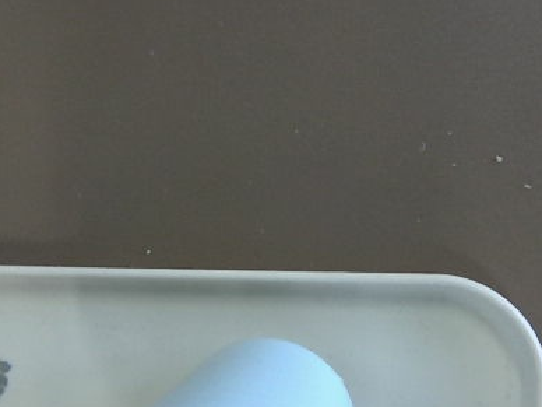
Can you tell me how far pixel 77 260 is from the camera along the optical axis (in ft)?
0.798

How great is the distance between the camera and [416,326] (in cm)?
21.7

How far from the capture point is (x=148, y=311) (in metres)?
0.236

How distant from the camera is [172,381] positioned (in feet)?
0.771

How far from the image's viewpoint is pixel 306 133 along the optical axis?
22.6cm

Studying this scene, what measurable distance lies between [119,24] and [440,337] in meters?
0.159

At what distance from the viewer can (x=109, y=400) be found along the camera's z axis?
24.0cm

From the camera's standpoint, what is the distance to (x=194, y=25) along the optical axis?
0.233m

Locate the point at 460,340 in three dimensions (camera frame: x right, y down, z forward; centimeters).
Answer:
(6.4, 4.6, 21.4)

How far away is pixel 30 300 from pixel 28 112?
69mm

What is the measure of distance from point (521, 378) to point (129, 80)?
17.1cm

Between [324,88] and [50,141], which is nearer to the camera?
[324,88]

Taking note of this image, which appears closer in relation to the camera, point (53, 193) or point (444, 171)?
point (444, 171)

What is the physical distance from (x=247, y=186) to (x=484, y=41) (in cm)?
9.5

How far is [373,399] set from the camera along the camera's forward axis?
8.67 inches

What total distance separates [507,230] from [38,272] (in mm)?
167

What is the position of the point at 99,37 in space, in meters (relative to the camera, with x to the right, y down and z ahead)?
(-0.062, -0.061, 0.240)

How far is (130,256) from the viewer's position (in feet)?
0.784

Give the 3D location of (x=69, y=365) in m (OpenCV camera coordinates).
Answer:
(-0.074, 0.060, 0.243)

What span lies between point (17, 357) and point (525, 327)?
0.598ft
